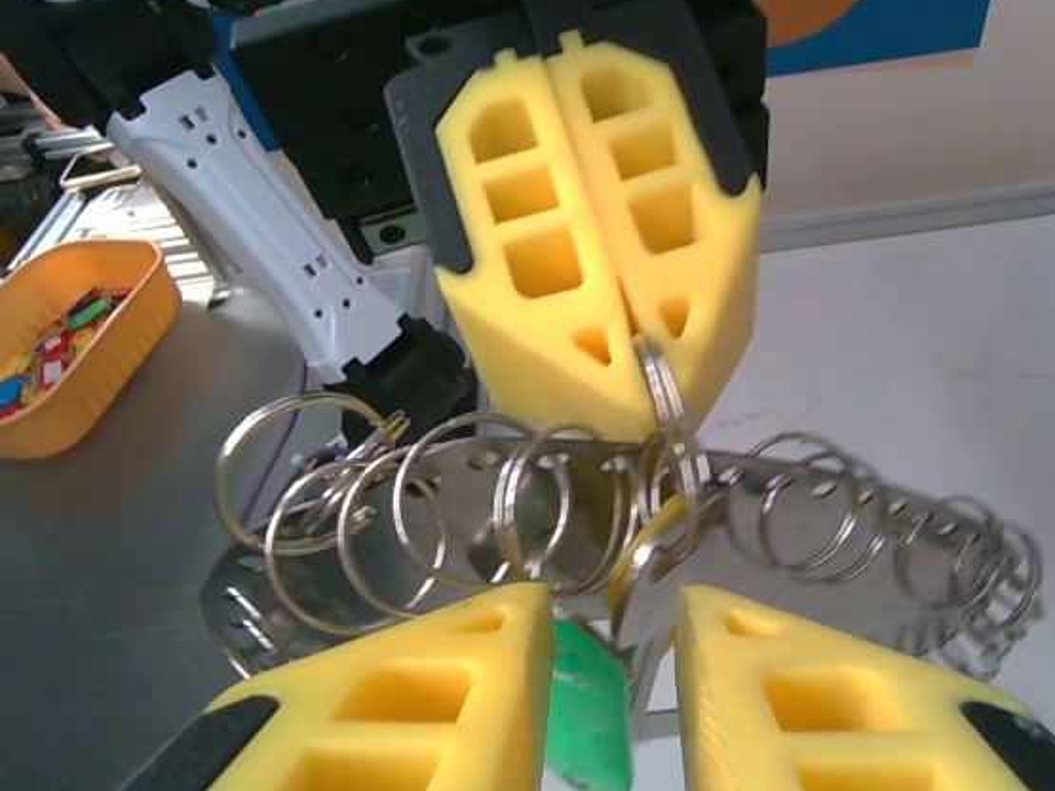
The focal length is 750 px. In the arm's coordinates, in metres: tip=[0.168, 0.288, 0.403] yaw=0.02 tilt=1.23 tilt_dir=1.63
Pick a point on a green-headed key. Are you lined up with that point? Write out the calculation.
Green-headed key: pixel (594, 713)
Spot straight below the gripper: (625, 666)
Gap right in the image ≈ -0.007 m
Gap up in the image ≈ -0.002 m
Image right, in the arm's axes = (cos(yaw), sin(yaw)) = (cos(0.02), sin(0.02)) = (1.000, 0.020)
Image up, in the arm's axes = (-sin(yaw), cos(yaw)) = (-0.020, 1.000)
Move = gap right × image right + gap up × image up = -0.007 × (1.000, 0.020) + (-0.002) × (-0.020, 1.000) = (-0.007, -0.002) m
New position = tip + move = (0.168, 0.288) + (-0.007, -0.002) = (0.161, 0.286) m
Length of the move = √((-0.007)² + (-0.002)²) = 0.007 m
Lined up (within 0.02 m)? 0.007 < 0.02, so yes
